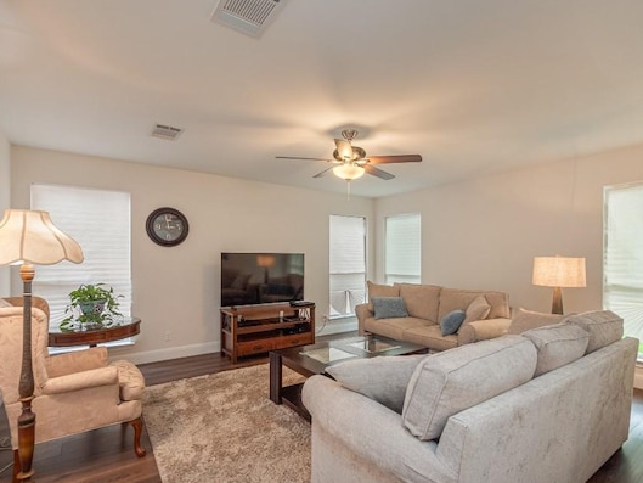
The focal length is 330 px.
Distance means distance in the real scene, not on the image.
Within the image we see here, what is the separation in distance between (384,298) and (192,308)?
2.77 m

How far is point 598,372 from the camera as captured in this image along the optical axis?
68.5 inches

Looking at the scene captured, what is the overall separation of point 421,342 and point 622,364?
211cm

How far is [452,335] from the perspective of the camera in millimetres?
3773

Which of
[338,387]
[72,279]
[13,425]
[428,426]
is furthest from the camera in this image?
[72,279]

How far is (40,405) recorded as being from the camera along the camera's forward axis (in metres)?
2.11

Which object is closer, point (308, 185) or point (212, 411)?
point (212, 411)

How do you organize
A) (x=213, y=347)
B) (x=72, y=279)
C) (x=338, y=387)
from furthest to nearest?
(x=213, y=347), (x=72, y=279), (x=338, y=387)

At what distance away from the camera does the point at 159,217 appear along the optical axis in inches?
181

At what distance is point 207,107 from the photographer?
2862 mm

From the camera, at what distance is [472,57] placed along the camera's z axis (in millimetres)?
2066

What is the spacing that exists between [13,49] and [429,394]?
2.99 m

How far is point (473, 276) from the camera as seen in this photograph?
4918 millimetres

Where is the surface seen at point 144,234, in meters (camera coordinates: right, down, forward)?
(-2.28, -0.08, 4.51)

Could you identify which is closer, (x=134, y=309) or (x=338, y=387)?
(x=338, y=387)

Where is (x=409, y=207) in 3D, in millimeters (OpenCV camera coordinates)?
(1615, -602, 5993)

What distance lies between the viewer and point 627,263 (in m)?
3.41

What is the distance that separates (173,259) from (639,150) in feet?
18.7

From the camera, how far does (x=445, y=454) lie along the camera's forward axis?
1118mm

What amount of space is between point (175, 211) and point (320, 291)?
8.70 feet

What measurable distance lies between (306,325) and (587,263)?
3725 mm

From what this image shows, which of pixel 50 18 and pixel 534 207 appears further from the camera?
pixel 534 207

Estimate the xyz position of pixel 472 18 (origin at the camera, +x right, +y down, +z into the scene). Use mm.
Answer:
(793, -1153, 1750)
